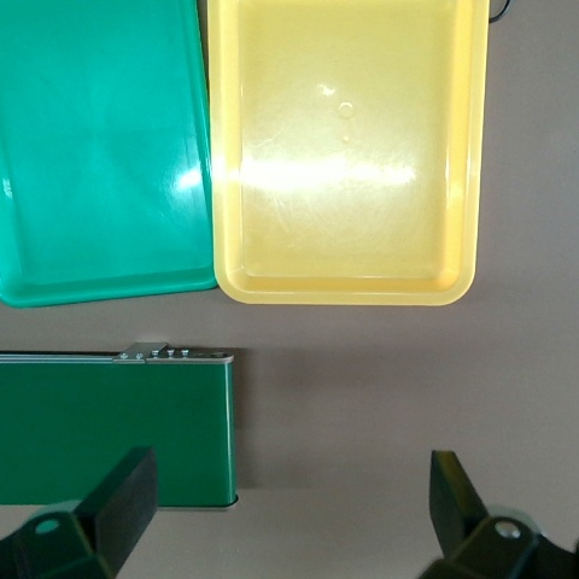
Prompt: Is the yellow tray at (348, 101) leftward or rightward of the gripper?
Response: Right

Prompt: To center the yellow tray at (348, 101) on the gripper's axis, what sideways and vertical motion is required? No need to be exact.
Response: Right 1 inch, then up 8 inches

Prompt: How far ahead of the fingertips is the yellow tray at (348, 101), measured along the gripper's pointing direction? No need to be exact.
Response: About 13 inches

